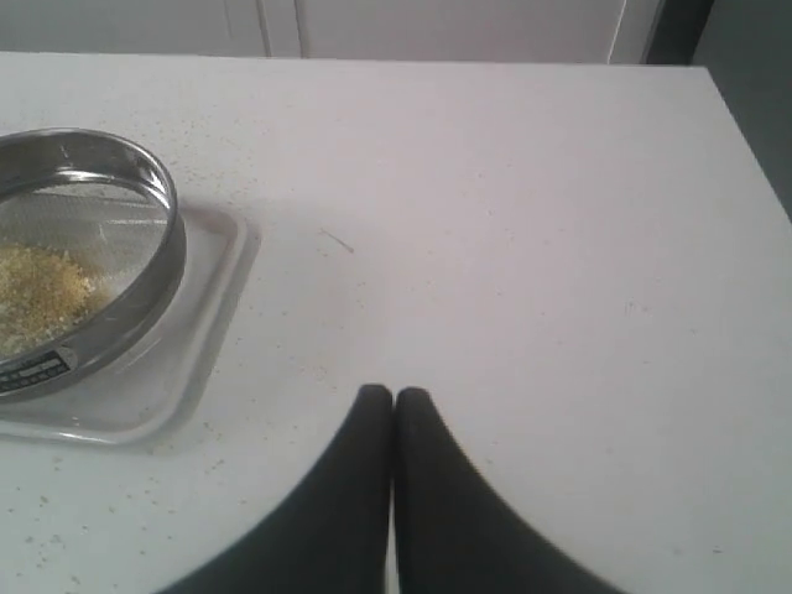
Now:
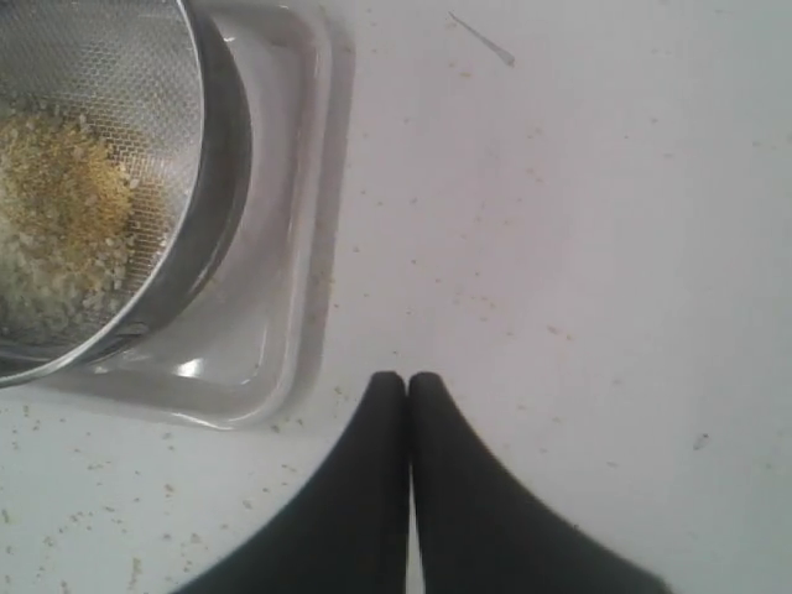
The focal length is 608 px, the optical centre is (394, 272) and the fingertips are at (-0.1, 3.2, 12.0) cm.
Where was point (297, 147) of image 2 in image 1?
[212, 281]
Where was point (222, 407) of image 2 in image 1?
[114, 426]
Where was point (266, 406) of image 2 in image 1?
[150, 424]
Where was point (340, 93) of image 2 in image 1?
[248, 257]
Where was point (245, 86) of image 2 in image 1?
[187, 244]
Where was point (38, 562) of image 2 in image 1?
out of view
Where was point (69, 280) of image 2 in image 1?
[20, 341]
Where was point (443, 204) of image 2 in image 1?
[305, 314]
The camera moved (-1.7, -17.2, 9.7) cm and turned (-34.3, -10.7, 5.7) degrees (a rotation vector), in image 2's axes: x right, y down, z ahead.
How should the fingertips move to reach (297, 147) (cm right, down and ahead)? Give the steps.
In image 1: (212, 281)
Lens distortion: small
With the camera's turn undone = (212, 281) rotated by (34.3, 10.7, -5.7) degrees = (294, -105)
Disparity in y = -105 - 147 = -252 px
Pixels from centre = -105 - 272 = -377 px
Depth = (focal length * move down - pixels from centre * move ahead) / disparity = (608 * (-17.2) - (-377) * 9.7) / (-252) = (-10457.6 - (-3656.9)) / (-252) = -6800.7 / (-252) = 27.0 cm
Right of the camera = (x - centre x) * depth / focal length = (297 - 394) * 27.0 / 608 = -4.3 cm
Down from the camera = (y - centre y) * depth / focal length = (147 - 272) * 27.0 / 608 = -5.6 cm
Offset = (right, down, depth) - fingertips = (-4.3, -5.6, 27.0) - (-0.1, 3.2, 12.0) = (-4.2, -8.8, 15.0) cm
Would the fingertips close on that exact spot? no
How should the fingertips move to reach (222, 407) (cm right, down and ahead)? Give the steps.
In image 1: (114, 426)
Lens distortion: small
With the camera's turn undone = (114, 426) rotated by (34.3, 10.7, -5.7) degrees = (238, 73)
Disparity in y = 73 - 407 = -334 px
Pixels from centre = 73 - 272 = -199 px
Depth = (focal length * move down - pixels from centre * move ahead) / disparity = (608 * (-17.2) - (-199) * 9.7) / (-334) = (-10457.6 - (-1930.3)) / (-334) = -8527.3 / (-334) = 25.5 cm
Right of the camera = (x - centre x) * depth / focal length = (222 - 394) * 25.5 / 608 = -7.2 cm
Down from the camera = (y - centre y) * depth / focal length = (407 - 272) * 25.5 / 608 = 5.7 cm
Offset = (right, down, depth) - fingertips = (-7.2, 5.7, 25.5) - (-0.1, 3.2, 12.0) = (-7.1, 2.5, 13.5) cm
Would the fingertips close on that exact spot? no
